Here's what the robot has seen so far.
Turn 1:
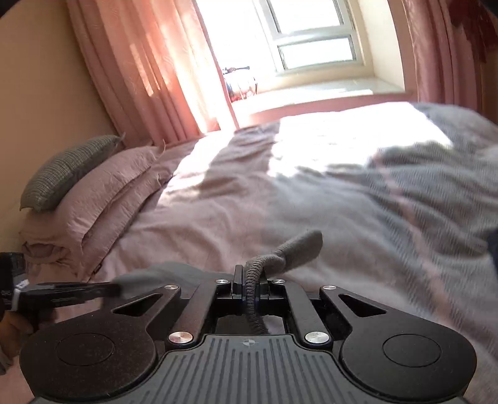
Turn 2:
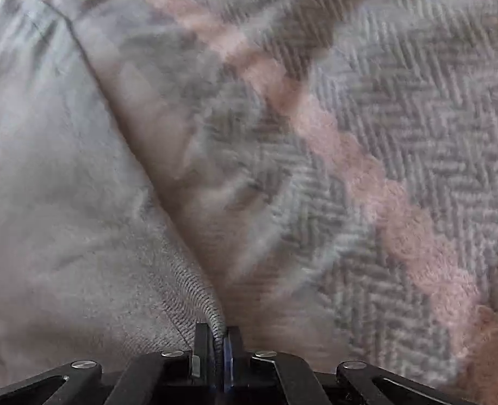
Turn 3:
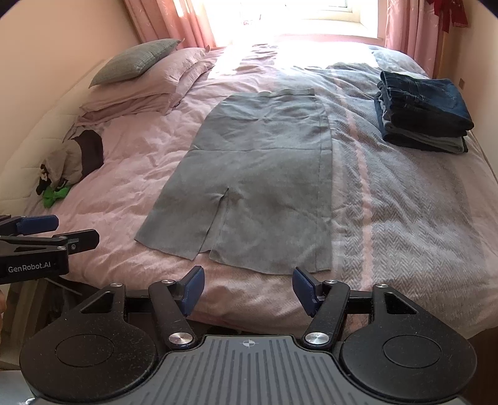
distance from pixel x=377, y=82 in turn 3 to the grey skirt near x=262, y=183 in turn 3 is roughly seventy-two centimetres
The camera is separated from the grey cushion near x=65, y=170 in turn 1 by fifty-three centimetres.
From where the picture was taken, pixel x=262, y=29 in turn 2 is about twenty-eight centimetres away.
